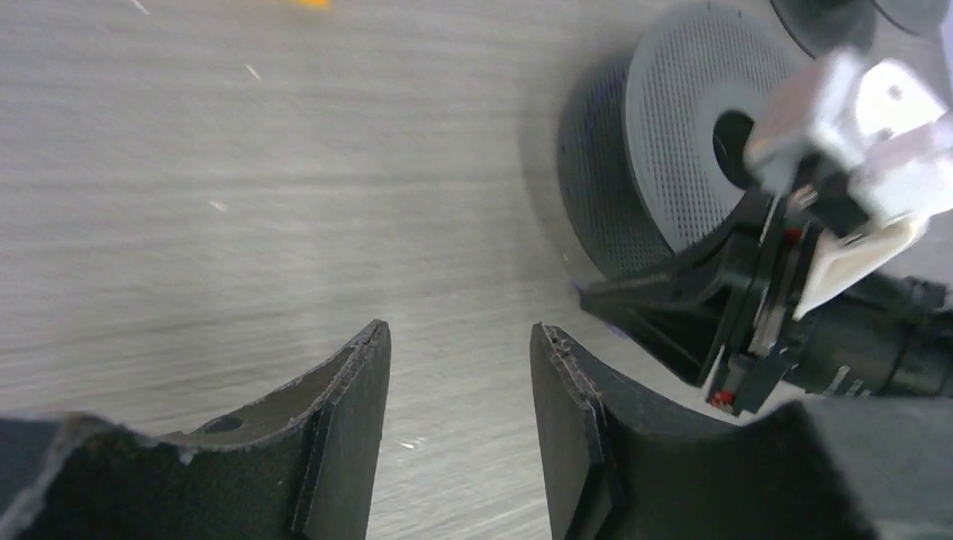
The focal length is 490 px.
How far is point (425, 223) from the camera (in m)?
0.276
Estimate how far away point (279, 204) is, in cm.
24.3
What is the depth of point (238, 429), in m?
0.069
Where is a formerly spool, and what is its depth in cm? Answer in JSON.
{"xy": [663, 107], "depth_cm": 27.2}
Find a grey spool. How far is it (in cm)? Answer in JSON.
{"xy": [825, 23], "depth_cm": 47.1}
